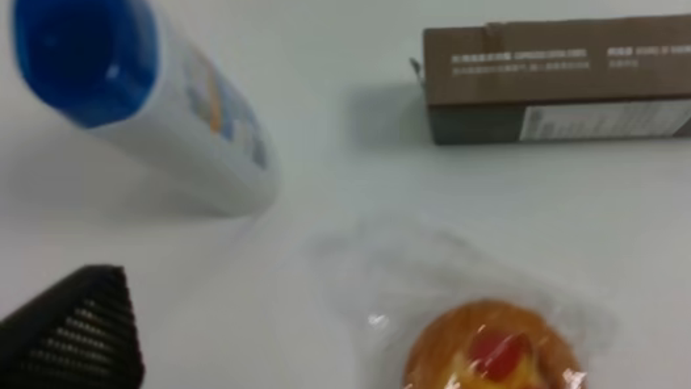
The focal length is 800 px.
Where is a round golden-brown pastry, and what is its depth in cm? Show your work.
Pixel: (489, 358)
Edge pixels: (409, 356), (573, 356)
Size in the image = 573 - 409 = 164 px
Real size: about 6.3 cm
Depth = focal length * real size / size in the image = 800 * 6.3 / 164 = 30.7 cm
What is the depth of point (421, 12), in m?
0.38
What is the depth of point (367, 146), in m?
0.35
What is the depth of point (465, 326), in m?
0.30
